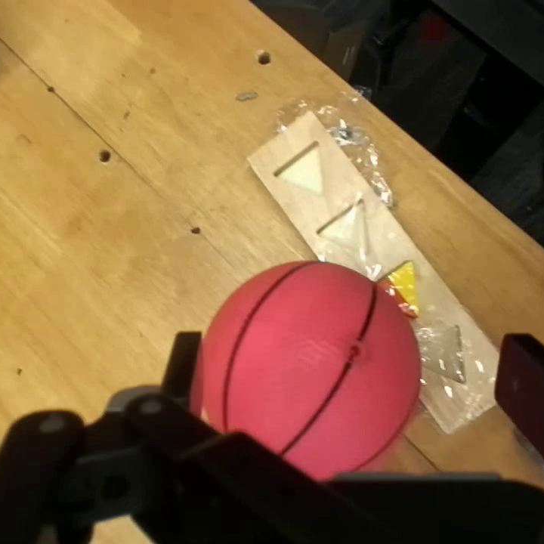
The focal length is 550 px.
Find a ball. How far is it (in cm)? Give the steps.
Pixel: (313, 362)
Endpoints: (214, 315), (412, 413)
Size in the image = sqrt((412 - 214)**2 + (413 - 315)**2) = 221 px
Physical size ~ 10.8 cm
Depth = focal length * physical size / size in the image = 550 * 10.8 / 221 = 26.9 cm
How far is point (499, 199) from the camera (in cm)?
120.5
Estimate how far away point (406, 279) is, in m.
0.33
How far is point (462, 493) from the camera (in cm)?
9.3
